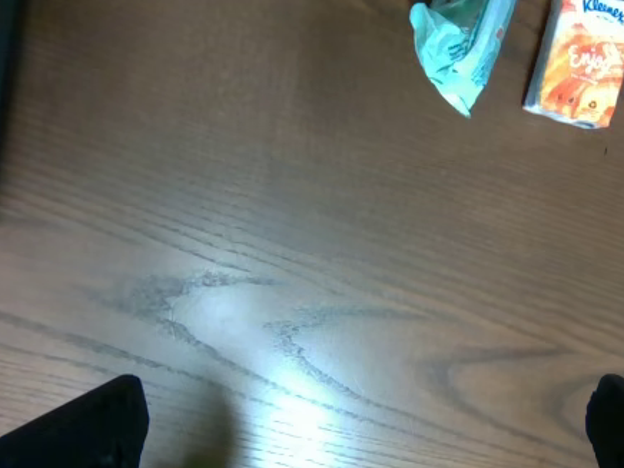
[request] gripper pushed 400 mm where it points... still short of the pale green packet?
[reply] no
[request] Is the pale green packet left or right of the robot hand?
[reply] right
[request] To get the pale green packet straight ahead of the gripper, up or down in its camera view?
[reply] up
